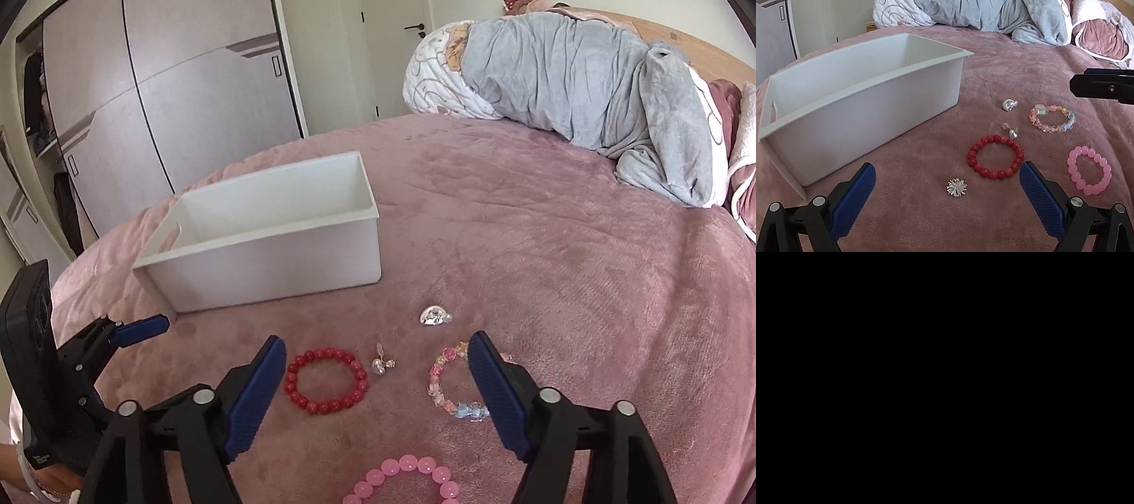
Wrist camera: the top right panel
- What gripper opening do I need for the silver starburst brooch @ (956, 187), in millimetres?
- The real-world width of the silver starburst brooch @ (956, 187) is close to 19 millimetres.
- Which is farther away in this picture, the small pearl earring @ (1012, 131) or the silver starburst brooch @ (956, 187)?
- Of the small pearl earring @ (1012, 131) and the silver starburst brooch @ (956, 187), the one sitting further away is the small pearl earring.
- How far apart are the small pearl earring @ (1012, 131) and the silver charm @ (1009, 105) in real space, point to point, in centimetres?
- Between the small pearl earring @ (1012, 131) and the silver charm @ (1009, 105), the distance is 7.2 centimetres.
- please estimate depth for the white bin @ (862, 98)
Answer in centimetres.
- The distance between the lens and the white bin @ (862, 98) is 16.8 centimetres.
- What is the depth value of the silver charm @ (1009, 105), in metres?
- Measured from the camera, the silver charm @ (1009, 105) is 0.292 metres away.
